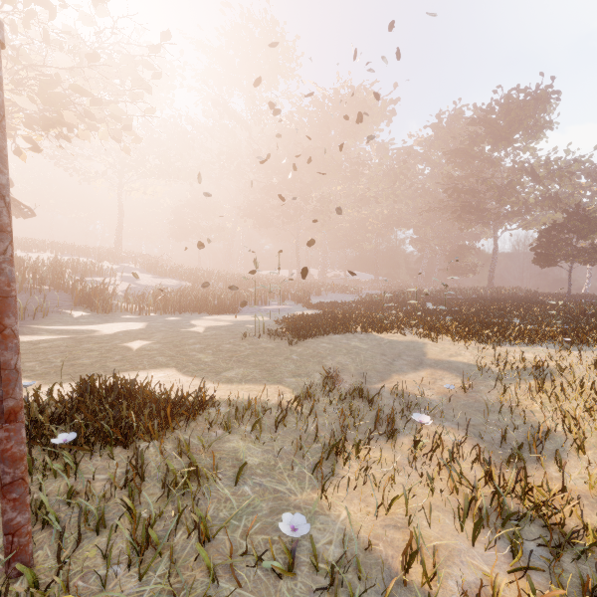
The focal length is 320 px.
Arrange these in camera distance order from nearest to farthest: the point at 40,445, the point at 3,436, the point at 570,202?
1. the point at 3,436
2. the point at 40,445
3. the point at 570,202

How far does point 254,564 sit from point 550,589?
245cm

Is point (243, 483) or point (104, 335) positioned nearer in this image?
point (243, 483)

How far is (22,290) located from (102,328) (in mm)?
8103

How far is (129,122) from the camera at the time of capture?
14.1m

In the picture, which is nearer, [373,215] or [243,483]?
[243,483]

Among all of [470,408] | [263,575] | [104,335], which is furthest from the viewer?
[104,335]

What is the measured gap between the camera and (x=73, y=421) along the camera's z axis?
4.40m

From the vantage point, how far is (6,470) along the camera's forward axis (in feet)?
7.37

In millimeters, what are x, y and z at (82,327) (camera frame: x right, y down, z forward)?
(-8981, 1227, 13262)

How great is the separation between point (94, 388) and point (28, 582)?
12.3ft

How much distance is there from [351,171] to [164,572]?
174 ft

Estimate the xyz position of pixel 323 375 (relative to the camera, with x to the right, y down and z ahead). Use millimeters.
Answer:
(587, 1784, 7321)

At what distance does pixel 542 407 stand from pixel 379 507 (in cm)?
494

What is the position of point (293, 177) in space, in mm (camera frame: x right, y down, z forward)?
(-756, -16916, 44856)

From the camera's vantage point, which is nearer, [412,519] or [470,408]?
[412,519]

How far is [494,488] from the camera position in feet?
12.6

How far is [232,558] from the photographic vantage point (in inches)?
100

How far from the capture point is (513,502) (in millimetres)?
3729

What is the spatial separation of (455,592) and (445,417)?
408cm

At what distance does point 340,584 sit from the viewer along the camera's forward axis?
8.09 ft

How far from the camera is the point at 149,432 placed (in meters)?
4.32

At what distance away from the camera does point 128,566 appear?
2.41 metres
